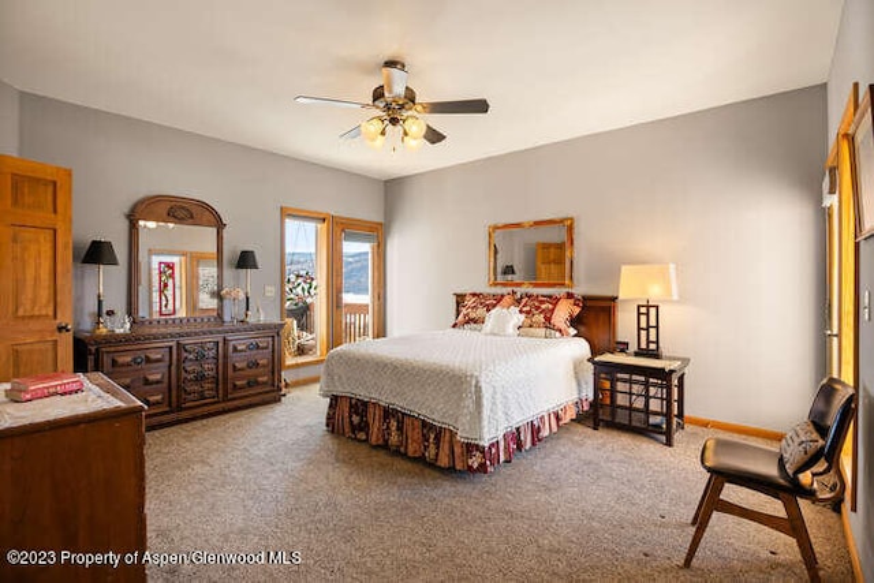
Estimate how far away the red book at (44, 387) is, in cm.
164.6
